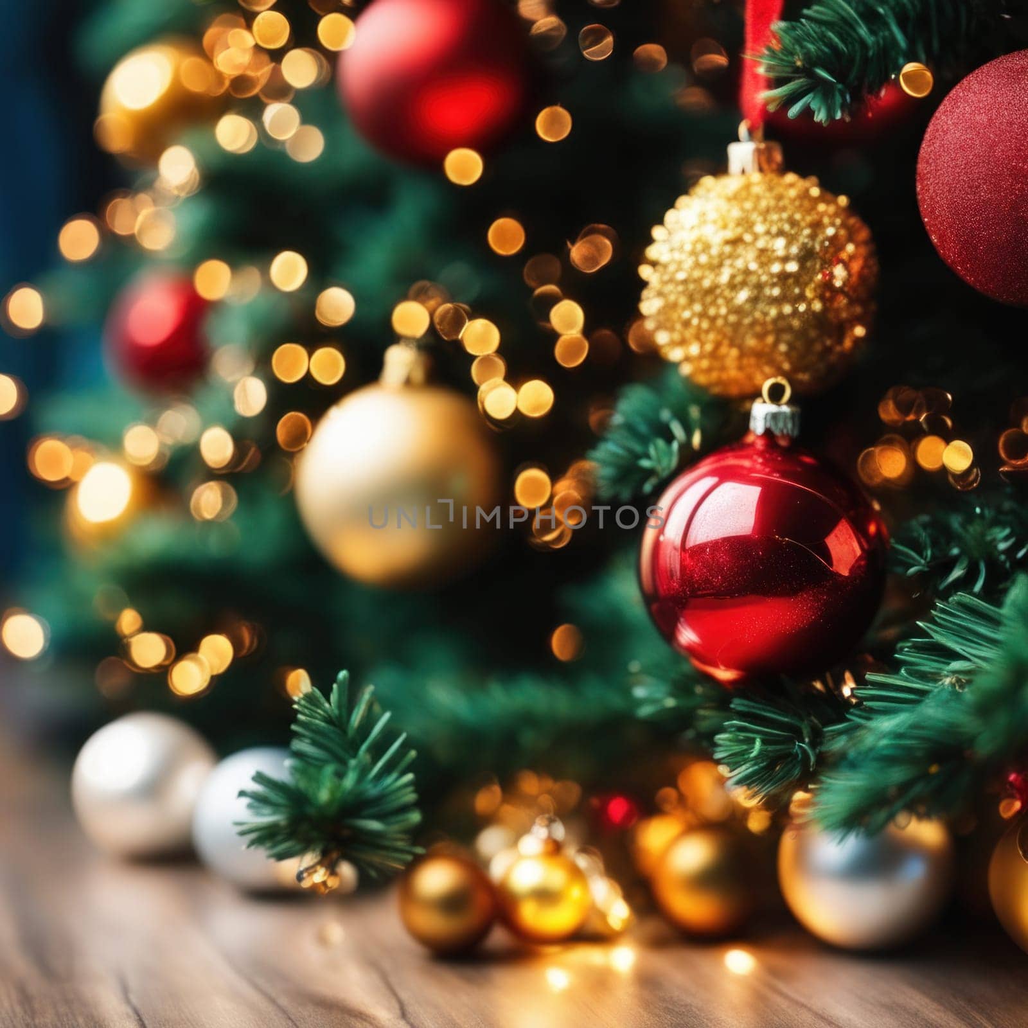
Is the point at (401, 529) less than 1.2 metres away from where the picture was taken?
Yes.
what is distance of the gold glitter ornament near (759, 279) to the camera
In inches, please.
16.9 inches.
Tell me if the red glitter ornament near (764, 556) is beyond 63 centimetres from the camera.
No.
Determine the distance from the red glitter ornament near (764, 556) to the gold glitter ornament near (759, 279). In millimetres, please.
72 millimetres.
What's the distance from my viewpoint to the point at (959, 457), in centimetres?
47.0 centimetres.
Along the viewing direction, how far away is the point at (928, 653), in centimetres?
41.1 centimetres.
